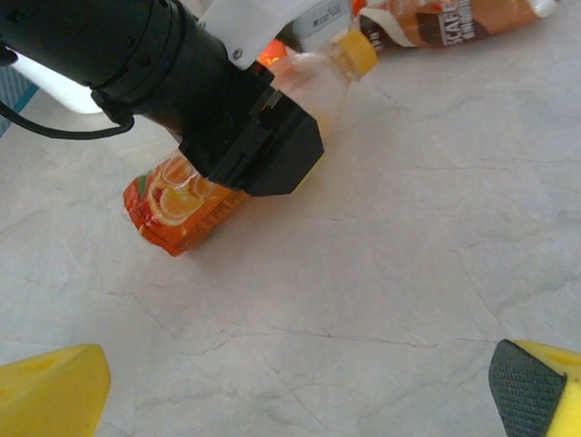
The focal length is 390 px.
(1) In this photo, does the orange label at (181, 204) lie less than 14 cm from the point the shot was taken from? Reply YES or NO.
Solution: NO
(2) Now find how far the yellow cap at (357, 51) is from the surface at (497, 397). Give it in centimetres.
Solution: Looks like 22.8 cm.
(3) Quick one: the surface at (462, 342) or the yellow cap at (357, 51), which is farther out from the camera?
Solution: Looks like the yellow cap at (357, 51).
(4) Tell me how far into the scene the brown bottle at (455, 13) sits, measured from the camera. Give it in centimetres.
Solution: Looks like 27.2 cm.
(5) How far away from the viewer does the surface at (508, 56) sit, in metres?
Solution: That's 0.285 m.
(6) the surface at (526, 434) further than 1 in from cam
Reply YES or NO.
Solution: YES
